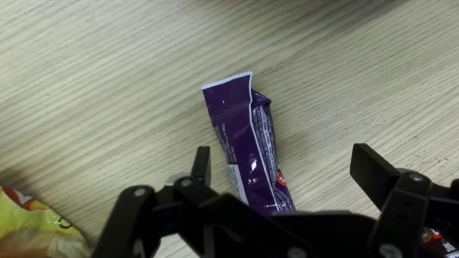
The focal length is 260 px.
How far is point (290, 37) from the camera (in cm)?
19.1
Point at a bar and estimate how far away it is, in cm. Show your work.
Location: (241, 143)
Endpoints: (225, 154), (275, 139)
Apparent span = sqrt((275 - 225)**2 + (154 - 139)**2) = 52 px
Physical span ~ 3.4 cm
Distance from the camera = focal length * physical span / apparent span = 260 * 3.4 / 52 = 17.0 cm
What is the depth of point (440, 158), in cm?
20.6
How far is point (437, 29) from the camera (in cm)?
19.7
